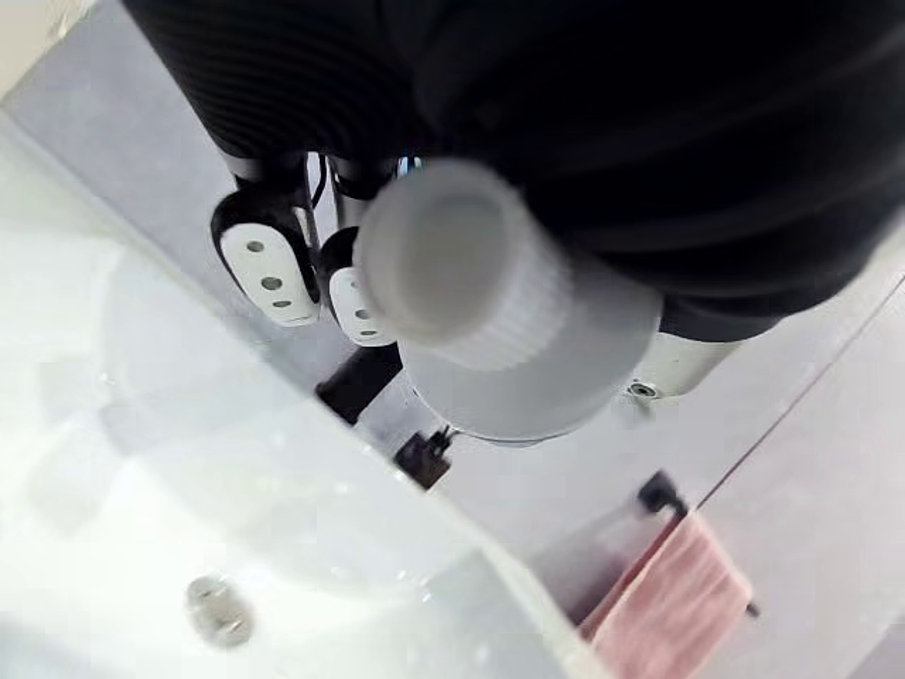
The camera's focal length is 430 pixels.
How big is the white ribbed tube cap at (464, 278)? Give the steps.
Real span: about 3.4 cm
Edges: (390, 185), (528, 358)
Span in the image = sqrt((528 - 390)^2 + (358 - 185)^2) = 221 px
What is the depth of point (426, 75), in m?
0.057
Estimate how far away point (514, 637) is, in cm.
34.7
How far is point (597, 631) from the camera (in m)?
0.599
